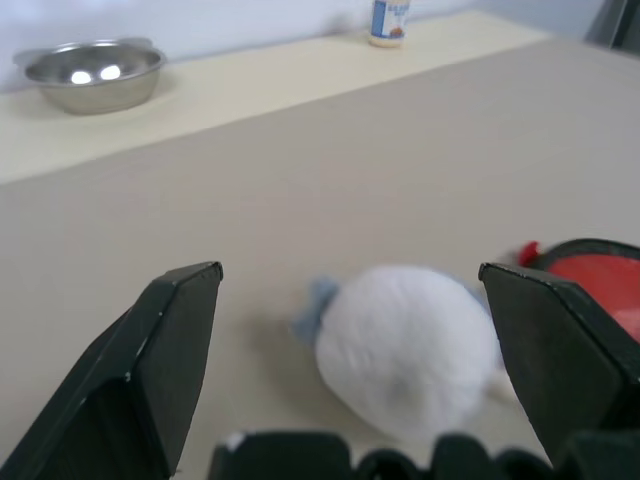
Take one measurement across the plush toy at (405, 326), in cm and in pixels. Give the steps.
Physical span ≈ 6.9 cm
Edge pixels: (359, 416), (434, 271)
Apparent span = √((434 − 359)² + (416 − 271)²) = 163 px
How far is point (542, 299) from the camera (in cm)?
7.7
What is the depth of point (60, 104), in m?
0.42
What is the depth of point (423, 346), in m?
0.15
